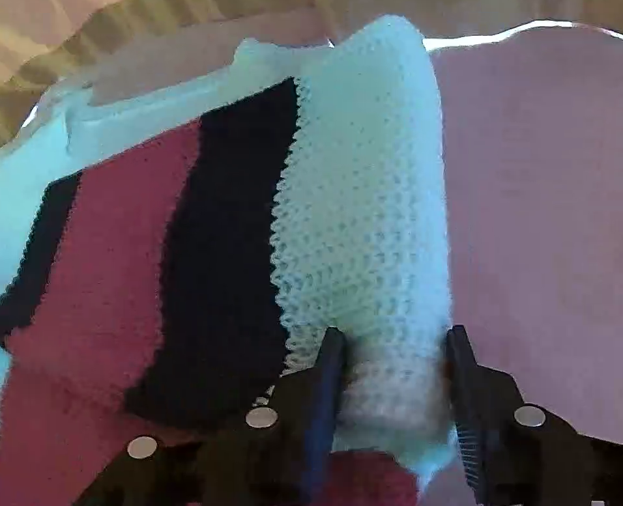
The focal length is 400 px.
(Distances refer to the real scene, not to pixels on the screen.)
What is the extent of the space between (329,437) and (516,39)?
0.20 m

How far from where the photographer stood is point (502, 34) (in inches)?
6.93

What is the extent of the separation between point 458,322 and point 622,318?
5.0 centimetres

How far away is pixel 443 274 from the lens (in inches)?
4.36

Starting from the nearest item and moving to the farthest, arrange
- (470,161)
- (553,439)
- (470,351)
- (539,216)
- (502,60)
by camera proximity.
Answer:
(553,439)
(470,351)
(539,216)
(470,161)
(502,60)

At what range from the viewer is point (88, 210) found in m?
0.20

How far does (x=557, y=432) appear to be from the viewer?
2.46 inches

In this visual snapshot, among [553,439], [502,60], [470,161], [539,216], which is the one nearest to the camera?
[553,439]

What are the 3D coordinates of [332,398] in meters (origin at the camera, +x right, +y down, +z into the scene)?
(0.004, 0.034, 0.091)

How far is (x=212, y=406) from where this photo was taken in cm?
11.9

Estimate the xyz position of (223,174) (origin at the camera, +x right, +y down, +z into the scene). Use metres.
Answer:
(-0.038, -0.032, 0.167)

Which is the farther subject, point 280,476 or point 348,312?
point 348,312

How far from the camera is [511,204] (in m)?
0.12

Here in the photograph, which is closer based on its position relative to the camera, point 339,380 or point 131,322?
point 339,380

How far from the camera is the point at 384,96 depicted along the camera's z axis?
0.14 metres

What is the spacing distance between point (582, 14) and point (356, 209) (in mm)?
194

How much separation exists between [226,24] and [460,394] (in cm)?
30.4

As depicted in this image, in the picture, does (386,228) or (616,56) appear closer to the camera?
(386,228)

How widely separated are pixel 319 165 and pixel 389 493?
0.11 m

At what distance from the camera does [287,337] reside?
0.12 metres

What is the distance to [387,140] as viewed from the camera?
12.7 centimetres

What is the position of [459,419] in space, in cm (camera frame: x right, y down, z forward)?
(3.3, 3.9, 8.3)

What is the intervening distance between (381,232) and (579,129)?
0.303 feet
